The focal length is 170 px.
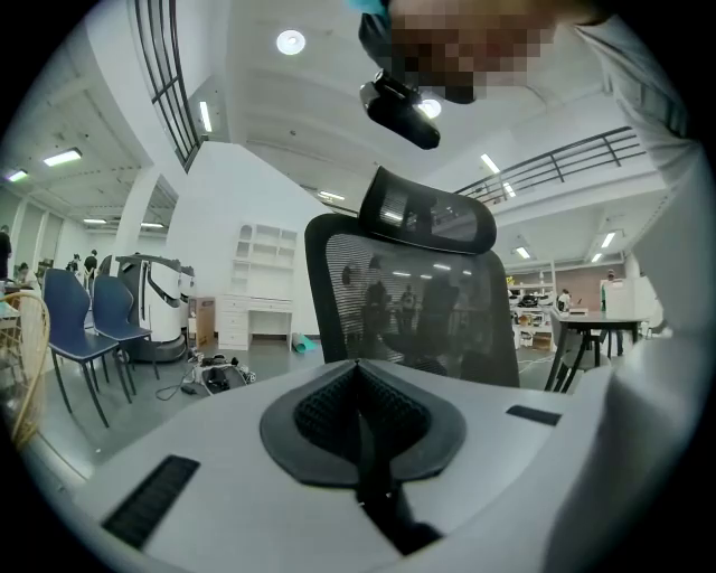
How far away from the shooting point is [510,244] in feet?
11.763

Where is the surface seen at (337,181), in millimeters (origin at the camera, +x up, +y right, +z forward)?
(4250, -837, 6675)

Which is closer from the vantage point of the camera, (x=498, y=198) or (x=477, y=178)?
(x=498, y=198)

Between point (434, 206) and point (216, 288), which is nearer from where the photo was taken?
point (434, 206)

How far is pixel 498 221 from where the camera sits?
2708mm

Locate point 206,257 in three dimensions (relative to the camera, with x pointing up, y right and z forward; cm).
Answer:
(33.9, -231.5, 208.2)

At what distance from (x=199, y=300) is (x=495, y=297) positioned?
106.31 inches

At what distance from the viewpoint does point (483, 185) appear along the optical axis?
342.0cm

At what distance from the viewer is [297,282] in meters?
2.759

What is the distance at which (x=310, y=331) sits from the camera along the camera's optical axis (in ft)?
9.478

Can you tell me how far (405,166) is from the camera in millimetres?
5439

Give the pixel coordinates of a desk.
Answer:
(593, 323)

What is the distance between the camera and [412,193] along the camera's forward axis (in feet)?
1.093

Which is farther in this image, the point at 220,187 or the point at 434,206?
the point at 220,187

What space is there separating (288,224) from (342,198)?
19.131 ft

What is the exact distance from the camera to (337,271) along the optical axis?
0.278 meters

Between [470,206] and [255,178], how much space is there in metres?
3.406

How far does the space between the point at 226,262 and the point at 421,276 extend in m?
2.876
